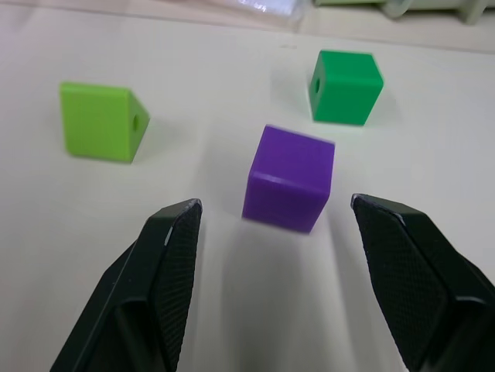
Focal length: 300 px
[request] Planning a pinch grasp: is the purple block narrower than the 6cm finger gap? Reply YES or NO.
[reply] YES.
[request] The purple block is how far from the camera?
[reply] 11.1cm.
